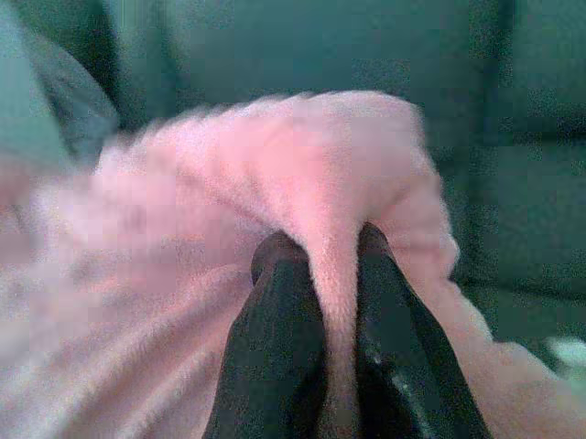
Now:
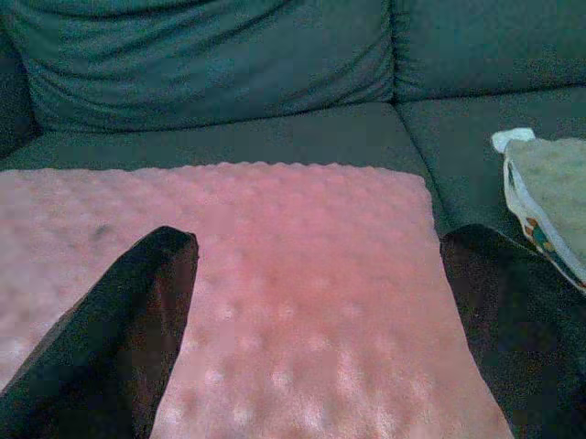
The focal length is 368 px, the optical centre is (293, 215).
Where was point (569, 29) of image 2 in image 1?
out of view
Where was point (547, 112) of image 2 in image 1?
out of view
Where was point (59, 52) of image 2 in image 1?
hidden
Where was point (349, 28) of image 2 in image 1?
hidden
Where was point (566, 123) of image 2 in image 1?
out of view
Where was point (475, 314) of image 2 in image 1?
on the gripper
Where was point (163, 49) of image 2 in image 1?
hidden
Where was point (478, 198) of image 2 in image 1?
hidden
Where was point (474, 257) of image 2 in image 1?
on the gripper
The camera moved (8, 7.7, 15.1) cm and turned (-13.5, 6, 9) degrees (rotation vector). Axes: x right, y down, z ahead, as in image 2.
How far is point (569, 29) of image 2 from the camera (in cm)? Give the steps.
Match in image 1: out of view, so can't triangulate
Depth ≈ 43.0 cm
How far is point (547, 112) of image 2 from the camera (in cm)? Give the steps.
Match in image 1: out of view, so can't triangulate
Depth ≈ 42.2 cm
